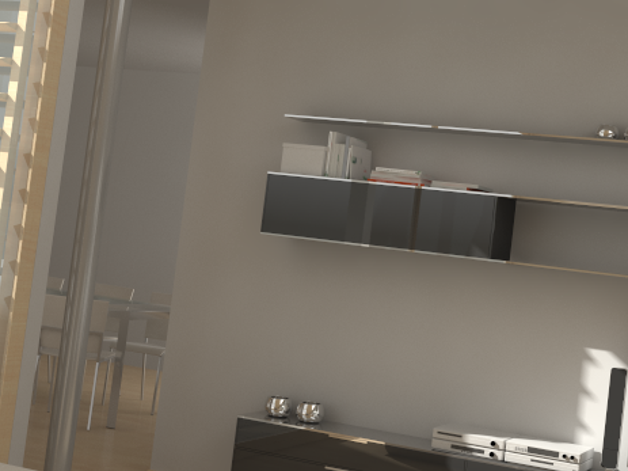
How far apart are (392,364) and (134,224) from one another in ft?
18.8

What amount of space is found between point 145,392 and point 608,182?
5.10 m

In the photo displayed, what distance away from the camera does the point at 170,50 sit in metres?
9.73

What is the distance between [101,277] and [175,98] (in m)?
1.80

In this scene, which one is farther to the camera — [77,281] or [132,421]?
[132,421]

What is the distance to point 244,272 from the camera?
6350 millimetres

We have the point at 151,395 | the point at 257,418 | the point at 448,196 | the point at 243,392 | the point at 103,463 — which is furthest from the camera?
the point at 151,395

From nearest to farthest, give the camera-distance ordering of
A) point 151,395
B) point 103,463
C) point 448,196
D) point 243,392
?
point 448,196
point 243,392
point 103,463
point 151,395

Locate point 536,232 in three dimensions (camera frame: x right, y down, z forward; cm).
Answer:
(106, -1, 566)

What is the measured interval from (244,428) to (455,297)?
1204 mm

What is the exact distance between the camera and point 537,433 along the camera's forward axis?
18.4 ft

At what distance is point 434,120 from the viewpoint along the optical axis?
233 inches

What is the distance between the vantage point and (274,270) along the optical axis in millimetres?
6275

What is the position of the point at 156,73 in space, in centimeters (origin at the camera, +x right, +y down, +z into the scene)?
(-145, -150, 1124)

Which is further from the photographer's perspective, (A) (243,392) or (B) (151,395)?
(B) (151,395)

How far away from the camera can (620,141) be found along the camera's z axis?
530cm

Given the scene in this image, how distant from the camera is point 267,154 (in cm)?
633

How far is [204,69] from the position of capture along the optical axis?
6530 millimetres

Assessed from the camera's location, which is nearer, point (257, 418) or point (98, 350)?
point (257, 418)

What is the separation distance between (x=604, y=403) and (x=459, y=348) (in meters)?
0.75

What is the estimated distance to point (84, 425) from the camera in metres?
7.90

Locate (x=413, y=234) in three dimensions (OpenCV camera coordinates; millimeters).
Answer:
(464, -7, 5622)

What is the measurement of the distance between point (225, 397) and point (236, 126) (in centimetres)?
141
